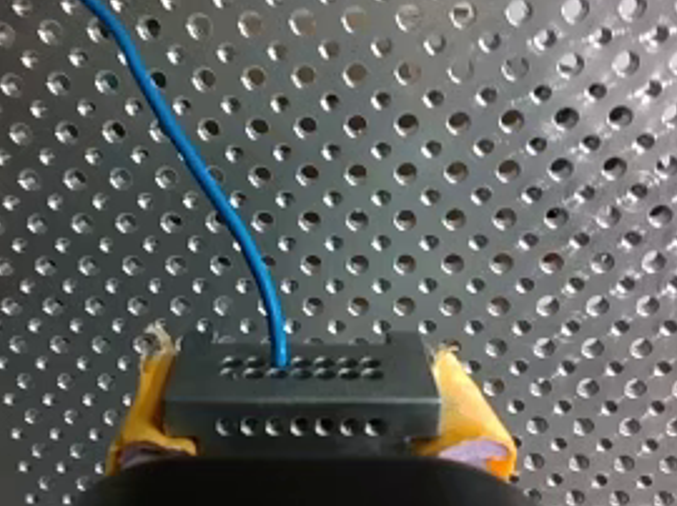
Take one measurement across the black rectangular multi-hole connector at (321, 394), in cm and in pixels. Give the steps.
Real size ~ 4.0 cm
Endpoints: (166, 394), (437, 394)
Size in pixels = 437 - 166 = 271 px
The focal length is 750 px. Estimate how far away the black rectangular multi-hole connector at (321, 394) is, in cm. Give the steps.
Depth = focal length * real size / size in pixels = 750 * 4.0 / 271 = 11.1 cm
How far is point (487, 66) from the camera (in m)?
0.288
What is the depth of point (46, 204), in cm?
32.8
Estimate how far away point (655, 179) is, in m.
0.298
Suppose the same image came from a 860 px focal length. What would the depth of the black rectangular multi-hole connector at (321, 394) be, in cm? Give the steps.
Depth = focal length * real size / size in pixels = 860 * 4.0 / 271 = 12.7 cm
